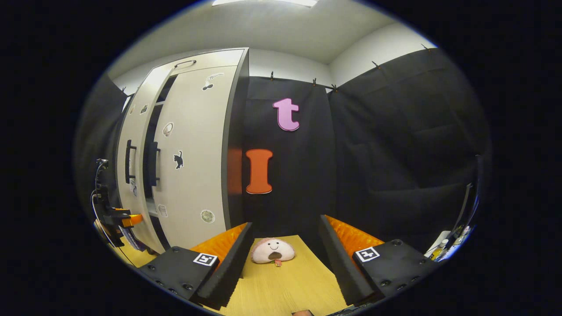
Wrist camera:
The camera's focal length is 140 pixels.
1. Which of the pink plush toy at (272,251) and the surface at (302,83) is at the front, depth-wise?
The pink plush toy at (272,251).
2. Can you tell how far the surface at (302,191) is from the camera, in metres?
Roughly 0.887 metres.
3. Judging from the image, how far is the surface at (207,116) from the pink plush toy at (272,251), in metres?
Roughly 0.665 metres.
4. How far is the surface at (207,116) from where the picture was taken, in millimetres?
Roughly 348 millimetres.
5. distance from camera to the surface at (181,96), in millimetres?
Roughly 332 millimetres.
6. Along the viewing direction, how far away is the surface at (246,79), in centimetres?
Roughly 57.9 centimetres.
